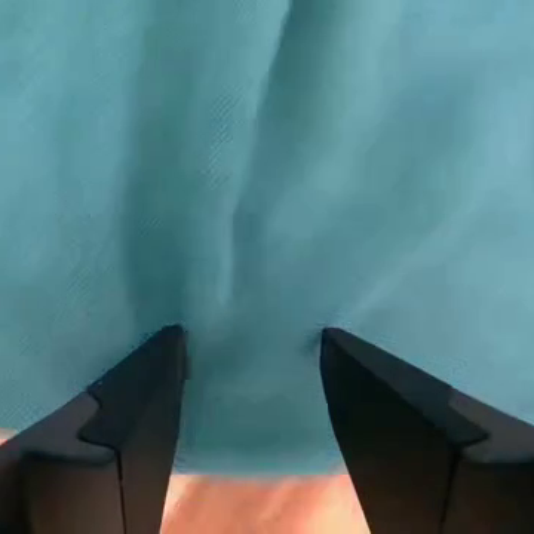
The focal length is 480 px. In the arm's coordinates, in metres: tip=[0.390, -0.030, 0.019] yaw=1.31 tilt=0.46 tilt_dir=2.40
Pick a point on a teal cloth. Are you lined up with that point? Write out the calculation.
Teal cloth: pixel (49, 175)
Spot straight below the gripper: (244, 350)
Error right in the image ≈ -0.047 m
Error up in the image ≈ 0.042 m
Image right, in the arm's axes = (cos(yaw), sin(yaw)) = (cos(1.31), sin(1.31)) = (0.258, 0.966)
Image up, in the arm's axes = (-sin(yaw), cos(yaw)) = (-0.966, 0.258)
Move = error right · image right + error up · image up = -0.047 · (0.258, 0.966) + 0.042 · (-0.966, 0.258) = (-0.053, -0.035) m
New position = tip + move = (0.390, -0.030) + (-0.053, -0.035) = (0.337, -0.065) m
Length of the move = √((-0.053)² + (-0.035)²) = 0.064 m
Lined up (within 0.02 m)? 0.064 ≥ 0.02, so no
